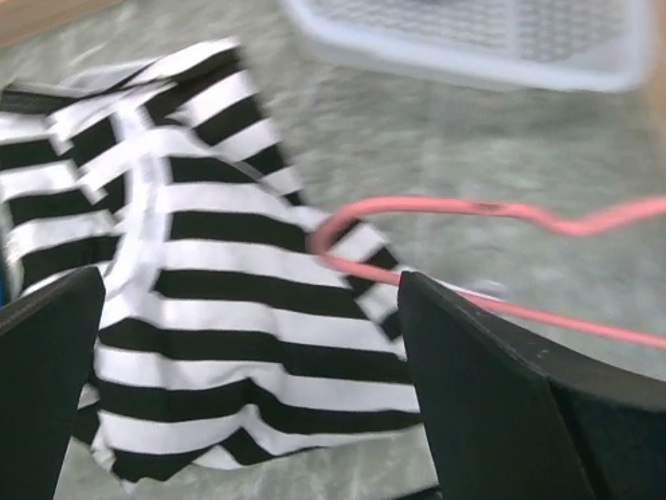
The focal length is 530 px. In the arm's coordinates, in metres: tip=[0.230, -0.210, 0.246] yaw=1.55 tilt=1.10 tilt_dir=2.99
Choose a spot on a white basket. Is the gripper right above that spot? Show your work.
White basket: at (557, 16)
Where the gripper would land: (185, 304)
Error right in the picture ≈ 0.285 m
Error up in the picture ≈ 0.235 m
Picture right, in the arm's axes = (cos(yaw), sin(yaw)) = (cos(1.55), sin(1.55)) = (0.021, 1.000)
Picture up, in the arm's axes = (-sin(yaw), cos(yaw)) = (-1.000, 0.021)
Move = error right × picture right + error up × picture up = 0.285 × (0.021, 1.000) + 0.235 × (-1.000, 0.021) = (-0.229, 0.290) m
New position = tip + move = (0.230, -0.210) + (-0.229, 0.290) = (0.001, 0.080) m
Length of the move = √((-0.229)² + 0.290²) = 0.370 m
Lined up (within 0.02 m)? 0.370 ≥ 0.02, so no
